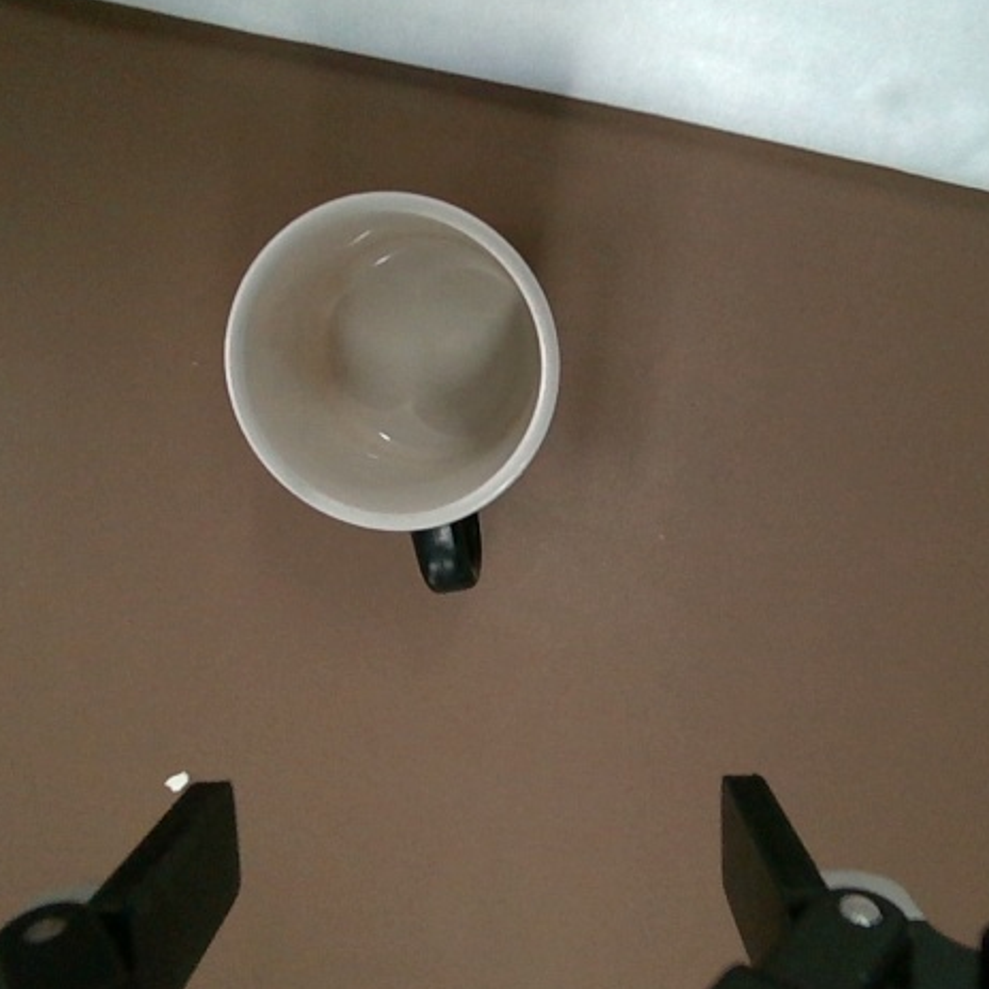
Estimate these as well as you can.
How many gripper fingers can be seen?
Two

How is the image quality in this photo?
The photo is a little dim, soft and grainy, but the main things in it are easy to make out.

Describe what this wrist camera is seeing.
The camera looks down at a brown surface with a mug on it, white inside and with a dark handle. Two dark gripper fingers reach in from the bottom corners, and a small white scrap lies near the left one. A pale, whitish-blue area fills the top right, beyond the edge of the brown surface.

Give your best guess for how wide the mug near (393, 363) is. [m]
0.097 m

